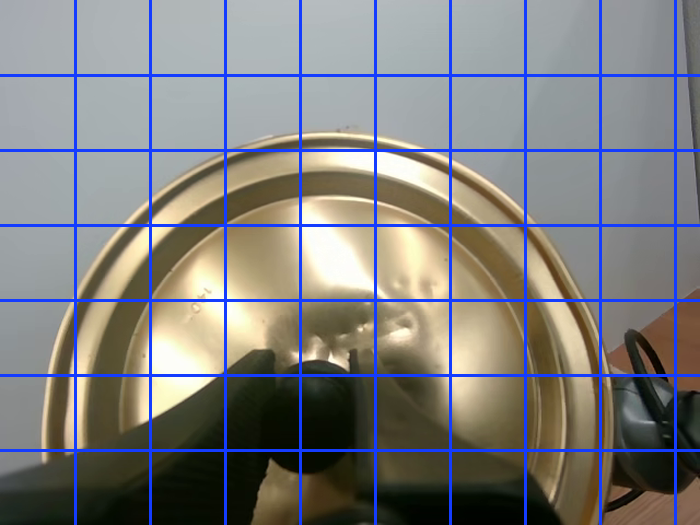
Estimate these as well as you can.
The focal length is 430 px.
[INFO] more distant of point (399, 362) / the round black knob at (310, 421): point (399, 362)
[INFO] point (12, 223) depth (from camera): 14.1 in
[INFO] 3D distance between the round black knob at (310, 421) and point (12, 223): 14.9 in
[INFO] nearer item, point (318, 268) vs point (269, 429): point (269, 429)
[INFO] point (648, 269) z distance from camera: 26.5 in
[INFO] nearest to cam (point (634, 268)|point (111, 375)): point (111, 375)
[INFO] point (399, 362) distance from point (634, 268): 26.3 in
